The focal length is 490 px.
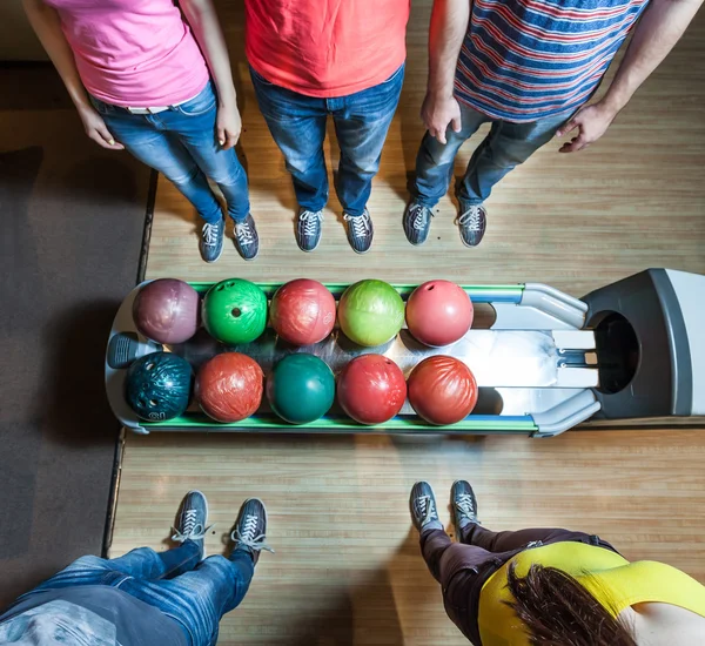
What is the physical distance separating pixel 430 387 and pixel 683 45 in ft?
7.09

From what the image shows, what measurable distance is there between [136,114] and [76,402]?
1.15 meters

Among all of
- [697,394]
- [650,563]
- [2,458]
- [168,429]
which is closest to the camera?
[650,563]

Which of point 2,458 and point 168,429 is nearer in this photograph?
point 168,429

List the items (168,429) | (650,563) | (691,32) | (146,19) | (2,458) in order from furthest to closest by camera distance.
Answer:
(691,32) > (2,458) > (168,429) > (146,19) > (650,563)

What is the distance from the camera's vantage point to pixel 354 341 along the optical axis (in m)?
1.54

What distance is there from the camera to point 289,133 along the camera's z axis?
4.53 ft

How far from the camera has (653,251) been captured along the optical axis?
79.8 inches

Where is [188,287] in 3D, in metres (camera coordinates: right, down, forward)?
(-0.51, -0.11, 1.52)

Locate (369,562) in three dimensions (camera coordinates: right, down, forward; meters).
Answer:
(0.06, 0.84, 1.73)

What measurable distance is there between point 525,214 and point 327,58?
1275 millimetres

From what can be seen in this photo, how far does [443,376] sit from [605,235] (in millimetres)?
1155

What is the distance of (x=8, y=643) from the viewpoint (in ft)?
2.49

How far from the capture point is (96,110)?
133 centimetres

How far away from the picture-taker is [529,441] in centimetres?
183

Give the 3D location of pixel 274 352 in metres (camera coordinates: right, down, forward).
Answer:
(-0.25, 0.10, 1.59)

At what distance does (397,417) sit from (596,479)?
84 cm

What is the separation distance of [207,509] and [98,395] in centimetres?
61

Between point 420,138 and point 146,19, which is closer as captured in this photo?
point 146,19

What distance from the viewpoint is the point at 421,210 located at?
6.47 feet

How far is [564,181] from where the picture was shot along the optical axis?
2.12 meters

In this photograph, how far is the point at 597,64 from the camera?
3.77ft

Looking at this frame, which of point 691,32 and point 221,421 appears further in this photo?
point 691,32
